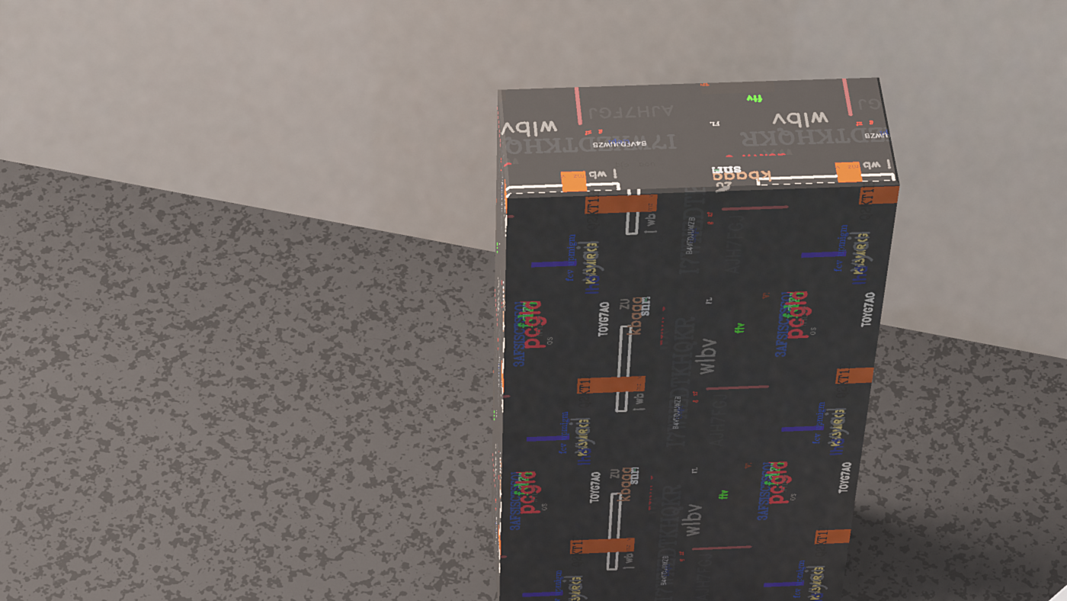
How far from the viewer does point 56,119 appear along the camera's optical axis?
3.331ft

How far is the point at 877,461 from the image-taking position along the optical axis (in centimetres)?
96.0

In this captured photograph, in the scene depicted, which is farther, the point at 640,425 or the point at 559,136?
the point at 640,425

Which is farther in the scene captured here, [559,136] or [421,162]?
[421,162]

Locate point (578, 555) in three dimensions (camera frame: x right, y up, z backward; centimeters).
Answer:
(1.2, -6.8, -90.1)

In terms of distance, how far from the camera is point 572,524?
89.1 centimetres

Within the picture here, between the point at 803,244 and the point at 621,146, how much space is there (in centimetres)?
5.1

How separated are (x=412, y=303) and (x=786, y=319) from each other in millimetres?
189

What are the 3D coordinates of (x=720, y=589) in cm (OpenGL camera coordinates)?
(5.1, -7.9, -91.7)

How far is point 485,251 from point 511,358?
175mm

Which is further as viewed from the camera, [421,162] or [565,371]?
[421,162]

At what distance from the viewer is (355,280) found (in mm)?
1003

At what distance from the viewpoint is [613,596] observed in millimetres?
916

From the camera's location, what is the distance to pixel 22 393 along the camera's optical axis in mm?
971

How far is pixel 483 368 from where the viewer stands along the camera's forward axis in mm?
981

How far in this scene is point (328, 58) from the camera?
0.969 m

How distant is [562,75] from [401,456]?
117 millimetres

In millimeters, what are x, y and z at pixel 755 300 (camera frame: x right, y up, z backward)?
(55, 0, -830)

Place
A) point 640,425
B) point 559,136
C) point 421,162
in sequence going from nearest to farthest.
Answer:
point 559,136 → point 640,425 → point 421,162

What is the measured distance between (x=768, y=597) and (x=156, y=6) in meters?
0.244

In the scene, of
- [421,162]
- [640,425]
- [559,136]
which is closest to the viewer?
[559,136]

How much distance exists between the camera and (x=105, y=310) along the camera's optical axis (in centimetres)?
99.4

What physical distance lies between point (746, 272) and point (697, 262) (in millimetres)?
13
